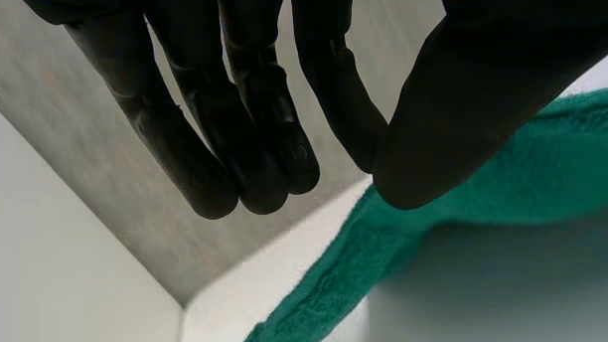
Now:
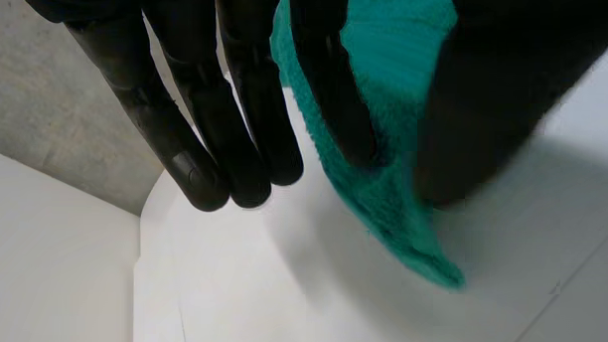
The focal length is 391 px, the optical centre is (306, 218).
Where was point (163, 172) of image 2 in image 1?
[215, 279]
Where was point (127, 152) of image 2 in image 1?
[195, 255]
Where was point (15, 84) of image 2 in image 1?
[142, 184]
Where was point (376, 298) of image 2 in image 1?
out of view
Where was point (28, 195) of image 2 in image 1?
[115, 273]
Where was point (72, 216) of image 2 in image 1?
[138, 299]
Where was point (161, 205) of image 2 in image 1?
[209, 315]
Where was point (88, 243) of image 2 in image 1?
[144, 329]
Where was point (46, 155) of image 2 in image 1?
[135, 238]
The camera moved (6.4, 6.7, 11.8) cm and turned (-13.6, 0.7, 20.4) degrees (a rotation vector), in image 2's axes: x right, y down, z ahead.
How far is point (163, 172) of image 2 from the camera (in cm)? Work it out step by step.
Match in image 1: (215, 279)
Lens distortion: small
Corrected for the turn = (215, 279) rotated by (13.6, -0.7, -20.4) degrees = (222, 216)
Shift in x = 222 − 163 = 59 px
Pixels from centre = 222 − 306 = -84 px
Depth = (focal length × move right − pixels from centre × move ahead) / shift = (391 × 6.4 − (-84) × 11.8) / 59 = (2502.4 − (-991.2)) / 59 = 3493.6 / 59 = 59.2 cm
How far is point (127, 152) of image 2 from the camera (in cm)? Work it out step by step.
Match in image 1: (195, 255)
Lens distortion: small
Corrected for the turn = (195, 255) rotated by (13.6, -0.7, -20.4) degrees = (194, 201)
Shift in x = 194 − 127 = 67 px
Pixels from centre = 194 − 306 = -112 px
Depth = (focal length × move right − pixels from centre × move ahead) / shift = (391 × 6.4 − (-112) × 11.8) / 67 = (2502.4 − (-1321.6)) / 67 = 3824 / 67 = 57.1 cm
